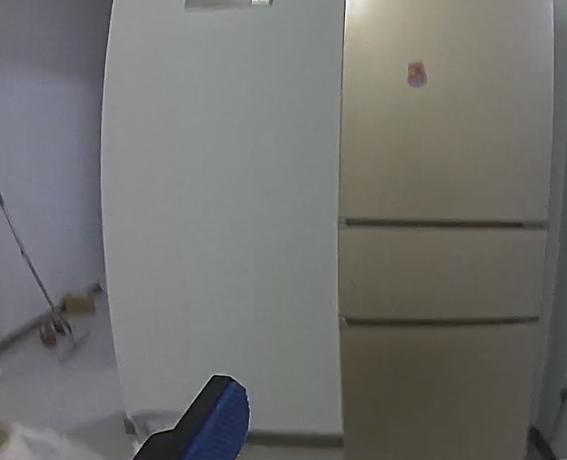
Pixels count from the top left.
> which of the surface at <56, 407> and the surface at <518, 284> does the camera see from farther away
surface at <56, 407>
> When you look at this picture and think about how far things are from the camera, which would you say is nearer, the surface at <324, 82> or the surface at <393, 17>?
surface at <393, 17>
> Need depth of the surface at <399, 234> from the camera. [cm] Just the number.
116.0
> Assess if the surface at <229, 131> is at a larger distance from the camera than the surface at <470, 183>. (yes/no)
Yes.
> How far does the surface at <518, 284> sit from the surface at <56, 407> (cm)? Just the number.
209.1
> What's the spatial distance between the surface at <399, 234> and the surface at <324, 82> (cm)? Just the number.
72.1
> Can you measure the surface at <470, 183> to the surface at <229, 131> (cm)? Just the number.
90.8
